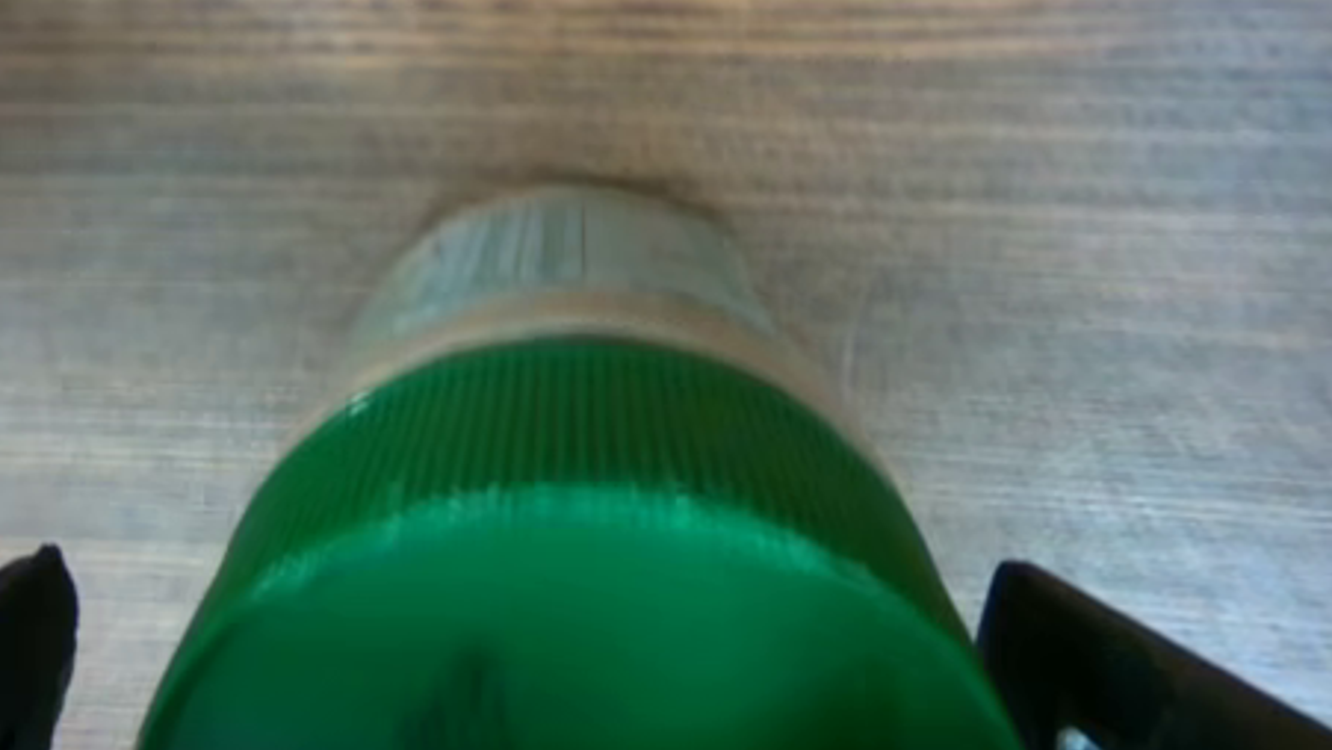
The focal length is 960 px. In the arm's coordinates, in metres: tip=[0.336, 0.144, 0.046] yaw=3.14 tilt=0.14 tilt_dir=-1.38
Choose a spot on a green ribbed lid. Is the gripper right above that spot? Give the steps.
Green ribbed lid: pixel (565, 583)
Spot straight below the gripper: (536, 378)
Error right in the image ≈ 0.003 m
Error up in the image ≈ 0.024 m (measured in the arm's xy plane; from this camera angle, the point appears below the landing spot)
Image right, in the arm's axes = (cos(yaw), sin(yaw)) = (cos(3.14), sin(3.14)) = (-1.000, 0.002)
Image up, in the arm's axes = (-sin(yaw), cos(yaw)) = (-0.002, -1.000)
Move = error right × image right + error up × image up = 0.003 × (-1.000, 0.002) + 0.024 × (-0.002, -1.000) = (-0.003, -0.024) m
Goal = tip + move = (0.336, 0.144) + (-0.003, -0.024) = (0.333, 0.120) m
Length of the move = √((-0.003)² + (-0.024)²) = 0.024 m
Lined up (within 0.02 m)? 0.024 ≥ 0.02, so no
